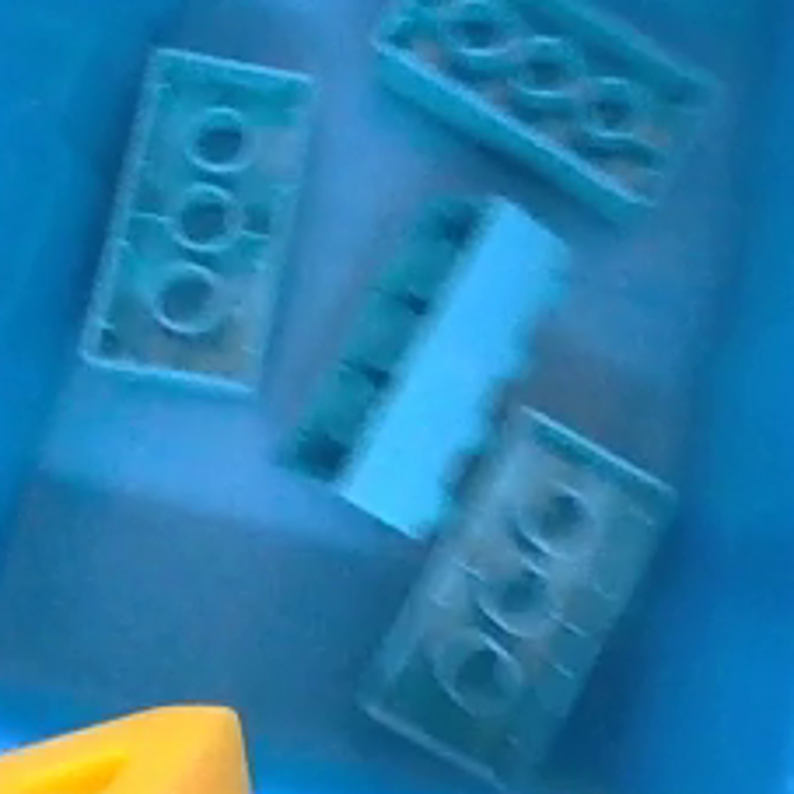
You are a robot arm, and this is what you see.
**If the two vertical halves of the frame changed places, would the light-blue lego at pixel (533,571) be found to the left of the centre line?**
yes

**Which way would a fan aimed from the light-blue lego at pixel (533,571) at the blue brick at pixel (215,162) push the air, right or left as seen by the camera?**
left

